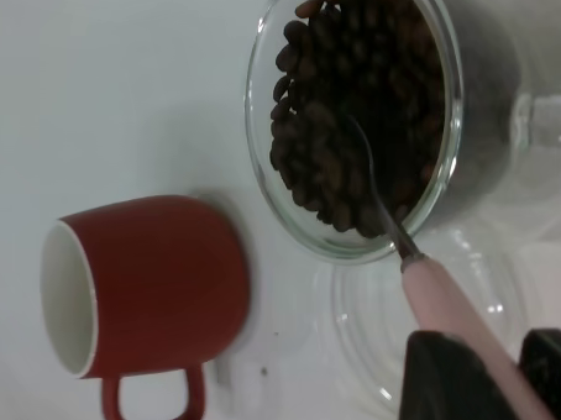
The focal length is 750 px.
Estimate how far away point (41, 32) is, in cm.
60.2
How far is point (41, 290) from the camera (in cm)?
40.1
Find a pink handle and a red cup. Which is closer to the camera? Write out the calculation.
Pink handle: at (460, 323), depth ≈ 13.1 cm
Red cup: at (146, 282), depth ≈ 34.8 cm
Comparison: 13.1 < 34.8
Answer: pink handle
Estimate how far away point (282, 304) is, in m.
0.363
